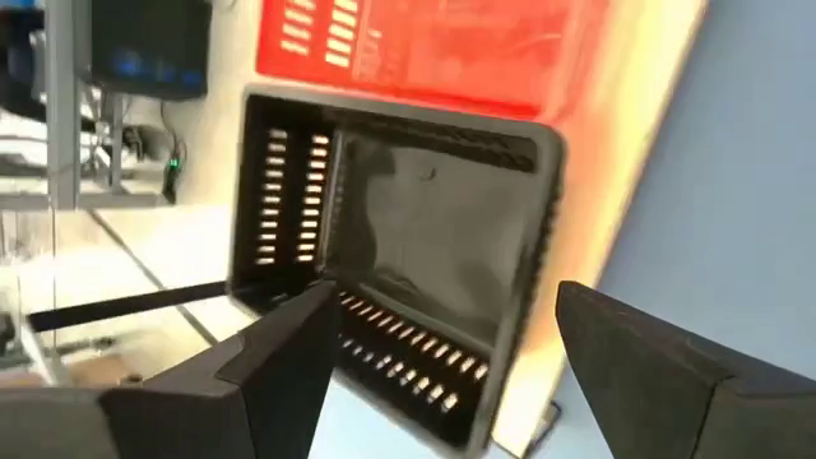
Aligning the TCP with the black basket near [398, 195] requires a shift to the left.
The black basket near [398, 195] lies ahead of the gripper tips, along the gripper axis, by 137 millimeters.
